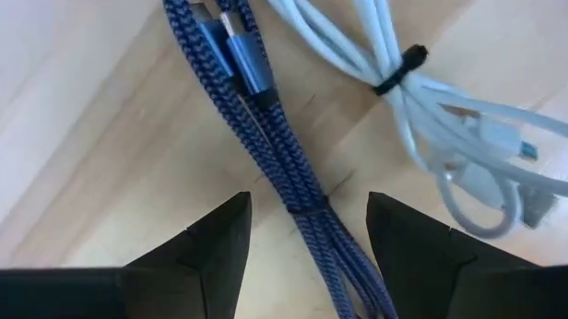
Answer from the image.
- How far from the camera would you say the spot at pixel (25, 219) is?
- 0.109 m
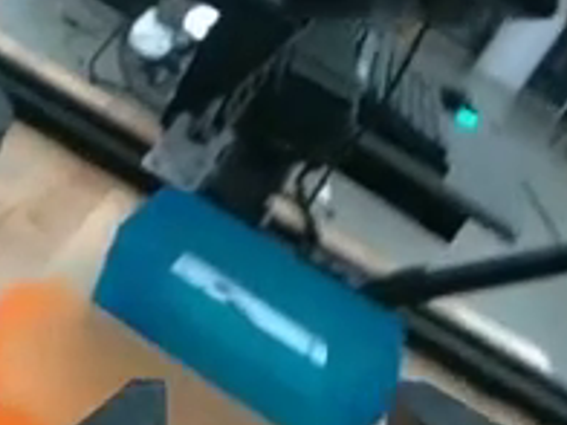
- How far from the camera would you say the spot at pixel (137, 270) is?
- 0.491 m
